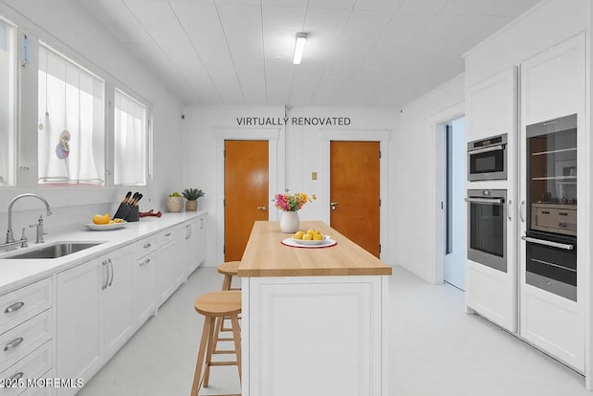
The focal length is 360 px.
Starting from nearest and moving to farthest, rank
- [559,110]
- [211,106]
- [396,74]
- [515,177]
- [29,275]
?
[29,275], [559,110], [515,177], [396,74], [211,106]

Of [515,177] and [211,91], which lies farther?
[211,91]

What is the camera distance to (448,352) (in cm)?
273

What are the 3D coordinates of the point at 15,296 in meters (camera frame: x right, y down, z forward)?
(-1.13, 0.39, 1.44)

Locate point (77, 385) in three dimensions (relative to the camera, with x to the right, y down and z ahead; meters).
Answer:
(-1.21, 1.04, 1.98)

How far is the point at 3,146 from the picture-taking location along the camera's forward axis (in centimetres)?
205

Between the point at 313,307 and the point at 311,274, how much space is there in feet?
0.56

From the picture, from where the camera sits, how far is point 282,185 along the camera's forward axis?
5.83m

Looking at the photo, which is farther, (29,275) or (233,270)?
(233,270)

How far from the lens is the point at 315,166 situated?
5912 mm

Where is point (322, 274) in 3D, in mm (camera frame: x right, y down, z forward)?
(121, 350, 1653)

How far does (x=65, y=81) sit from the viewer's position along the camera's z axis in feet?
8.70

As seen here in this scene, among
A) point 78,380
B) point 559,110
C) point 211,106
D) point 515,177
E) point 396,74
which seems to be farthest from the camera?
point 211,106

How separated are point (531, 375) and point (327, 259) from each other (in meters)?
1.73

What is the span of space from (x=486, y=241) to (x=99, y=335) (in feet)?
10.4

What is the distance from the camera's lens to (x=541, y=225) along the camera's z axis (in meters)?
2.62

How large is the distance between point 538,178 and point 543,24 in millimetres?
1105

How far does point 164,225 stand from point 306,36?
2.21m

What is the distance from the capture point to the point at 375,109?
596 centimetres

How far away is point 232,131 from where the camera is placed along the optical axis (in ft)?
18.9

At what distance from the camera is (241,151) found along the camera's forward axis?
5.82 meters

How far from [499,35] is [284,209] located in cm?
234
